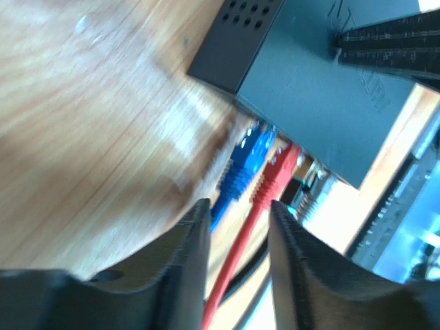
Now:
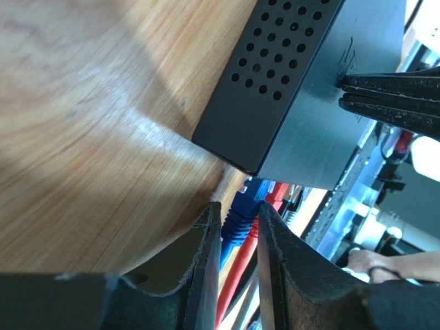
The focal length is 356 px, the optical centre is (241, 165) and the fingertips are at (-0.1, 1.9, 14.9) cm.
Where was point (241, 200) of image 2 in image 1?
[238, 153]
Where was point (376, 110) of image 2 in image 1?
[366, 57]
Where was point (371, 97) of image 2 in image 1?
[361, 44]
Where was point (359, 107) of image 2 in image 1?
[352, 57]
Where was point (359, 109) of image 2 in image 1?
[352, 60]
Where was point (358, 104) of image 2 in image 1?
[350, 53]
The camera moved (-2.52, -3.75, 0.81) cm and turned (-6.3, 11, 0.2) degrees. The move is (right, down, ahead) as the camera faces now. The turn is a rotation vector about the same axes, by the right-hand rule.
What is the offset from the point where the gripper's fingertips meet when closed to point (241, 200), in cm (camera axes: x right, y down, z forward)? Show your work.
In image 1: (238, 153)
Lens distortion: small
Corrected for the turn = (238, 153) rotated by (6.3, -11, -0.2) degrees = (168, 113)
Shift in y = 113 − 200 = -87 px
Pixels from centre = 113 − 165 = -52 px
Depth = (focal length × move down − pixels from centre × move ahead) ÷ shift = (356 × (-3.75) − (-52) × 0.81) ÷ (-87) = (-1335 − (-42.12)) ÷ (-87) = -1292.88 ÷ (-87) = 14.9 cm
Right of the camera = (x − centre x) × depth ÷ focal length = (241 − 241) × 14.9 ÷ 356 = 0.0 cm
Down from the camera = (y − centre y) × depth ÷ focal length = (200 − 165) × 14.9 ÷ 356 = 1.5 cm
From the fingertips = (right, down, depth) − fingertips = (0.0, 1.5, 14.9) − (-0.1, 1.9, 14.9) = (0.1, -0.4, 0.0) cm
If I closed now, would that point be between the fingertips? yes
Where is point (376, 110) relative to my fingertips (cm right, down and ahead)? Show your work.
In image 1: (366, 57)
Lens distortion: small
Corrected for the turn = (366, 57) rotated by (6.3, -11, -0.2) degrees = (296, 19)
Shift in y = 19 − 110 = -91 px
Pixels from centre = 19 − 165 = -146 px
Depth = (focal length × move down − pixels from centre × move ahead) ÷ shift = (356 × (-3.75) − (-146) × 0.81) ÷ (-91) = (-1335 − (-118.26)) ÷ (-91) = -1216.74 ÷ (-91) = 13.4 cm
Right of the camera = (x − centre x) × depth ÷ focal length = (376 − 241) × 13.4 ÷ 356 = 5.1 cm
Down from the camera = (y − centre y) × depth ÷ focal length = (110 − 165) × 13.4 ÷ 356 = -2.1 cm
From the fingertips = (right, down, depth) − fingertips = (5.1, -2.1, 13.4) − (-0.1, 1.9, 14.9) = (5.2, -4.0, -1.5) cm
If I closed now, would that point be between the fingertips? no
